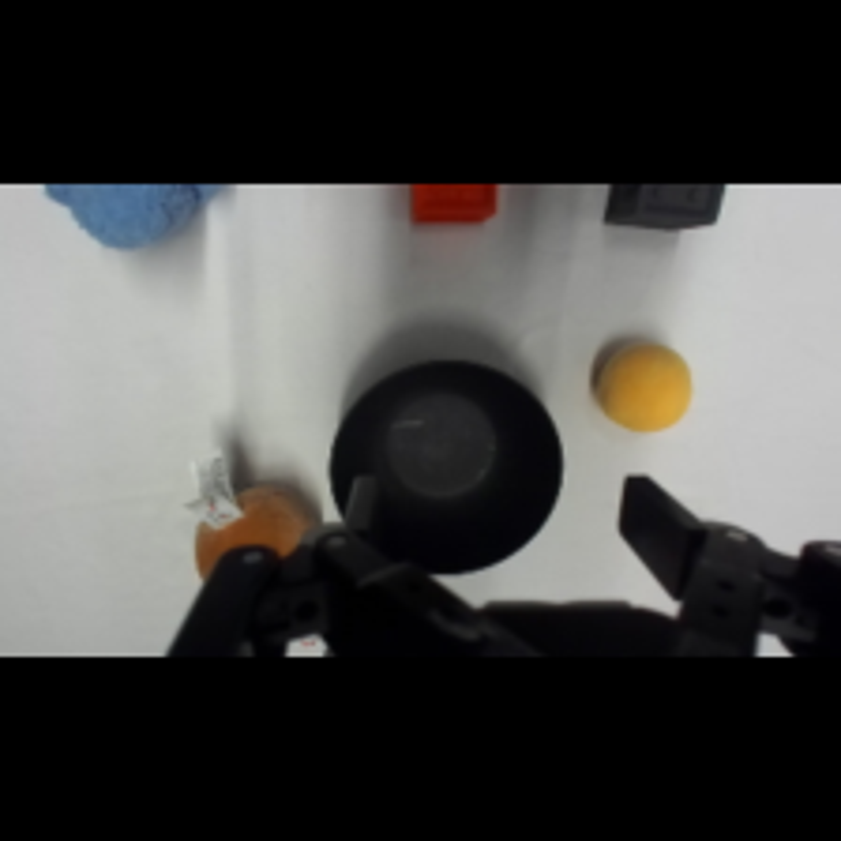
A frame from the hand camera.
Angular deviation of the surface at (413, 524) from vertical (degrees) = 42
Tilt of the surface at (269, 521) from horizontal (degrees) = 25
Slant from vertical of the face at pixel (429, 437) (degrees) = 90
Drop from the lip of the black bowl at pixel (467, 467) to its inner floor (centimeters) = 4.9
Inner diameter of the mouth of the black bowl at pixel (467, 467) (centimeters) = 15.8
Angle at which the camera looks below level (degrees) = 75
